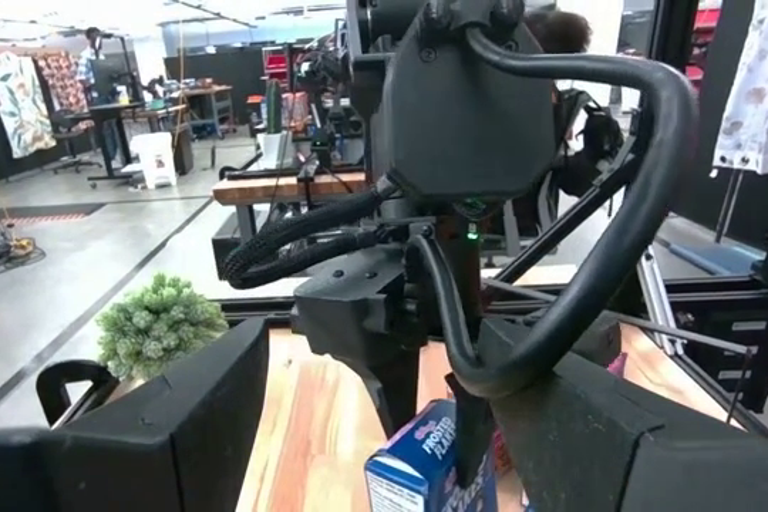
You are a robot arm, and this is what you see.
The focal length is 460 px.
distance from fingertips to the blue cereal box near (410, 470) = 151 millimeters
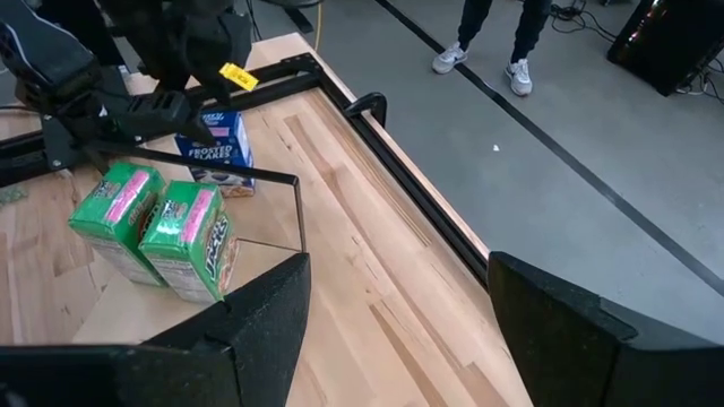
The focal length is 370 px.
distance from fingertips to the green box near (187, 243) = 246 millimeters
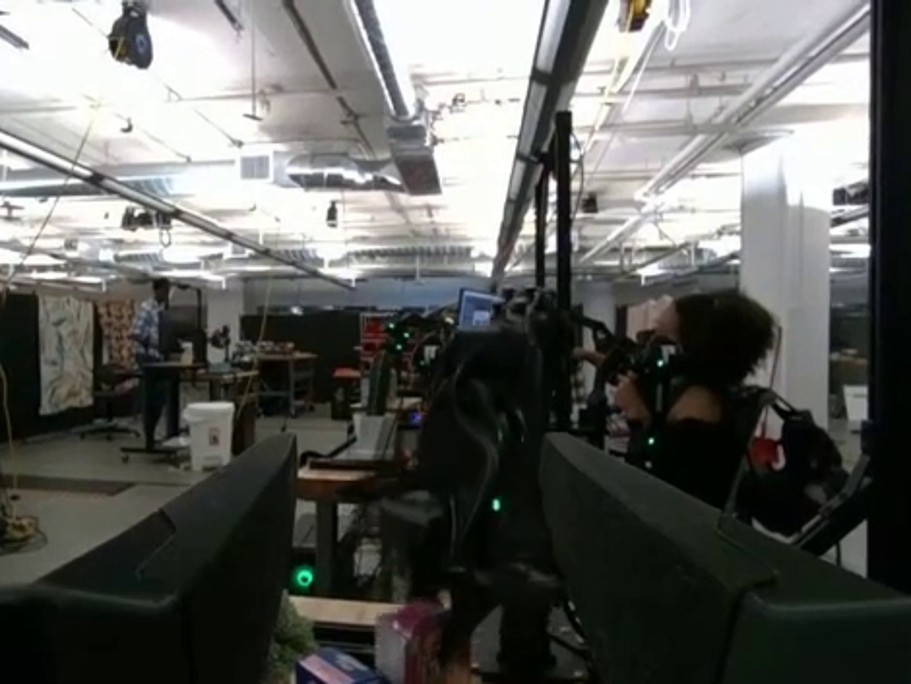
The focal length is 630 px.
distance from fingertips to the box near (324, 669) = 436 millimeters
